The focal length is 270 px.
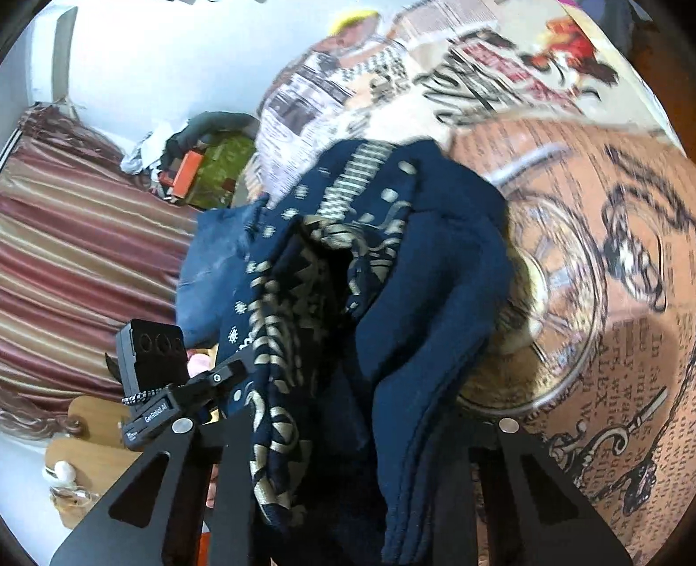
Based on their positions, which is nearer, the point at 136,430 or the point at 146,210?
the point at 136,430

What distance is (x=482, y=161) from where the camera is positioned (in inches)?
6.22

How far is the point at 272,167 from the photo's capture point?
50.9 centimetres

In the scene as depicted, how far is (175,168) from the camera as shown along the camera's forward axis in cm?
122.7

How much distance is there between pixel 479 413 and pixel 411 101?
305 millimetres

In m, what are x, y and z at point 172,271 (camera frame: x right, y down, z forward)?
(-1.180, -0.079, 1.559)

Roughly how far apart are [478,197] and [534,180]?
1.77 inches

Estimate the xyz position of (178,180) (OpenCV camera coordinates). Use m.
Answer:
(-0.945, -0.577, 1.230)

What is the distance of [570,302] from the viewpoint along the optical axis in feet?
0.338

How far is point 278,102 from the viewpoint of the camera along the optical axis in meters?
0.492

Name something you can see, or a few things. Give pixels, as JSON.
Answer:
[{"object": "striped curtain", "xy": [62, 260]}]

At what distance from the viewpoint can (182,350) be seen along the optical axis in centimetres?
24.3

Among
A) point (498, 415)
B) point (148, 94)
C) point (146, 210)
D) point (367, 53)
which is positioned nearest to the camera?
point (498, 415)

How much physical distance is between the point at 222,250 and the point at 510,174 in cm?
42.3

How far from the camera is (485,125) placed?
0.160 metres

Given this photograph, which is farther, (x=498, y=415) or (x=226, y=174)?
(x=226, y=174)

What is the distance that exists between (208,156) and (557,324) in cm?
169.0

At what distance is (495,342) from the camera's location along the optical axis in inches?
5.10
